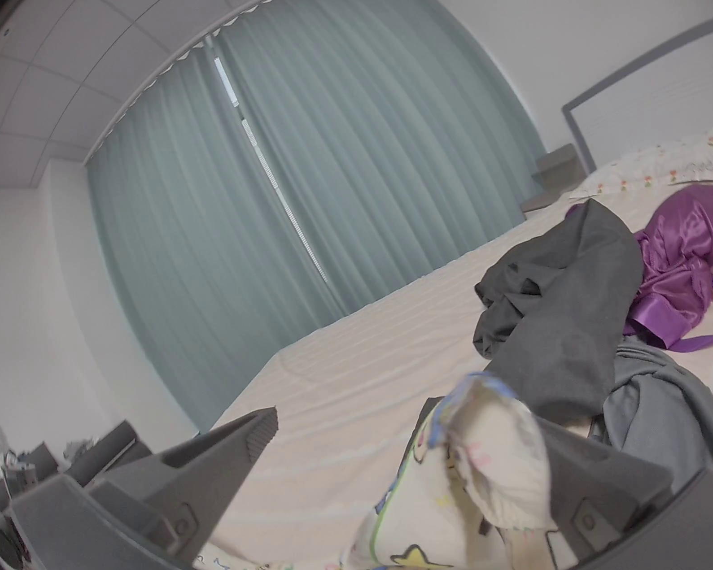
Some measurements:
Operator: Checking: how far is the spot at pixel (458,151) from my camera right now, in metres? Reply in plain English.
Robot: The estimated depth of the spot at pixel (458,151) from the camera is 1.170m.
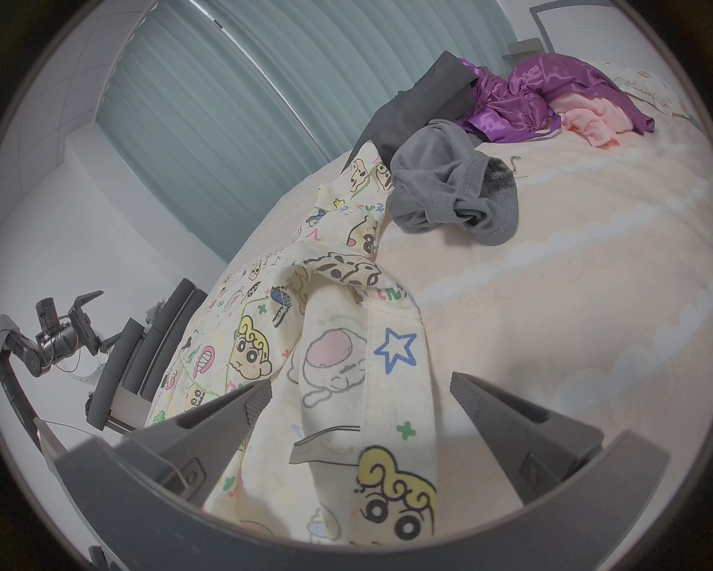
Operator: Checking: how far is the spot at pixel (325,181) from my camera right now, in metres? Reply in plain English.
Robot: The estimated depth of the spot at pixel (325,181) from the camera is 0.591m.
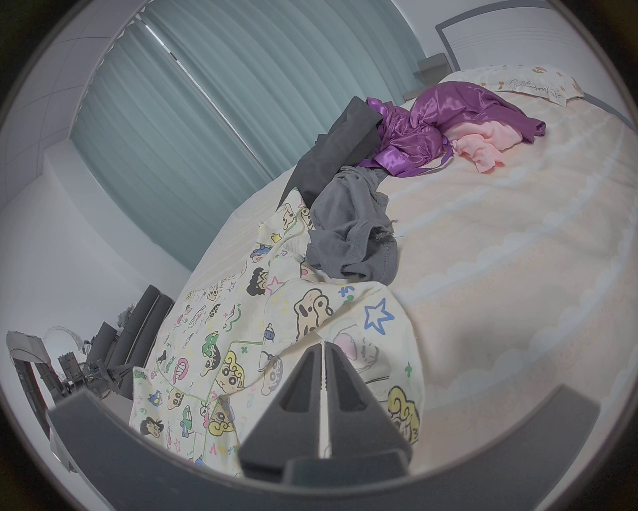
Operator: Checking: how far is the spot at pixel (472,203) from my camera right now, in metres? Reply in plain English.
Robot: The estimated depth of the spot at pixel (472,203) from the camera is 0.139m.
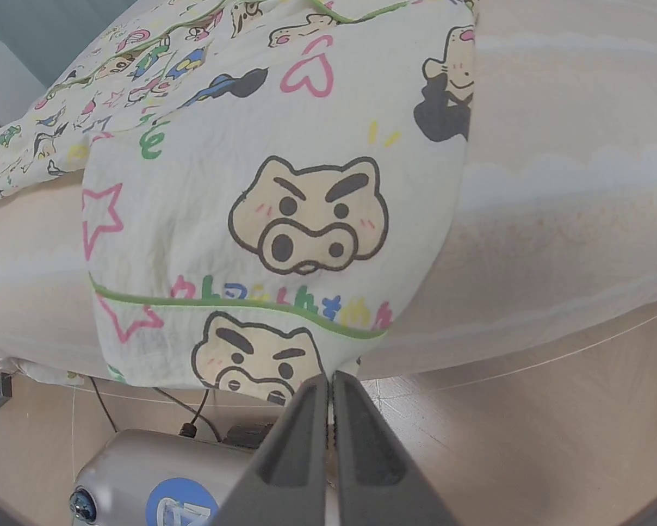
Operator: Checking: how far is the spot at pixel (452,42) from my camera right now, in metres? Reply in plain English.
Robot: The estimated depth of the spot at pixel (452,42) from the camera is 0.094m.
